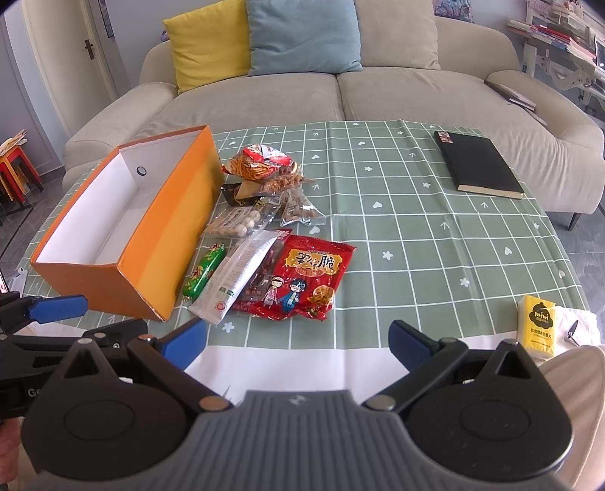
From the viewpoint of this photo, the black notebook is 43.7 cm away.
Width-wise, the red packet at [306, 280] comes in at 7.6 cm.
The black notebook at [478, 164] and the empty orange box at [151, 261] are 55.6 cm apart.
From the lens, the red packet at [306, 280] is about 31.0 cm away.
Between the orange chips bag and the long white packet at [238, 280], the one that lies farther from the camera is the orange chips bag.
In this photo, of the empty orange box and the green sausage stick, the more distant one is the green sausage stick.
